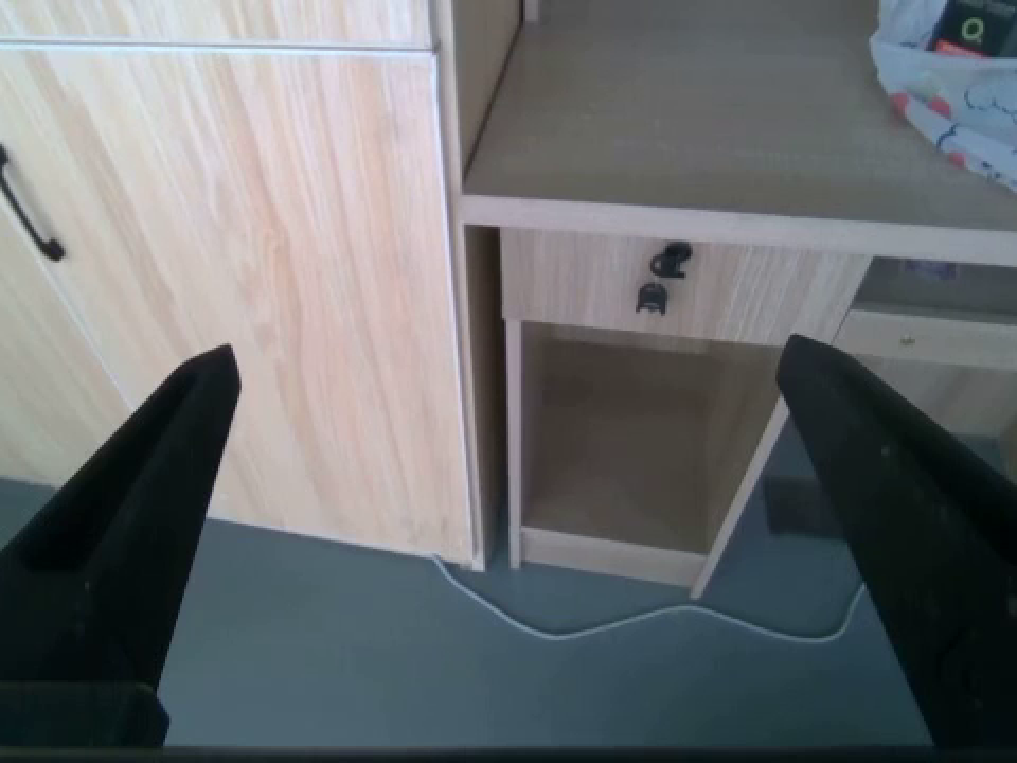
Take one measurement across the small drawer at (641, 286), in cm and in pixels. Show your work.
Physical span ≈ 27.0 cm
Endpoints: (504, 276), (848, 302)
Apparent span = sqrt((848 - 504)^2 + (302 - 276)^2) = 345 px
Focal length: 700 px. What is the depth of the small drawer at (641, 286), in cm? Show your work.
Distance from the camera = focal length * physical span / apparent span = 700 * 27.0 / 345 = 54.8 cm
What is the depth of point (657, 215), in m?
0.506
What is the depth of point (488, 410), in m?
0.778
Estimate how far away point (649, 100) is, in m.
0.593
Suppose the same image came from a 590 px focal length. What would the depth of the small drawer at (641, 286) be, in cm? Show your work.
Distance from the camera = focal length * physical span / apparent span = 590 * 27.0 / 345 = 46.2 cm
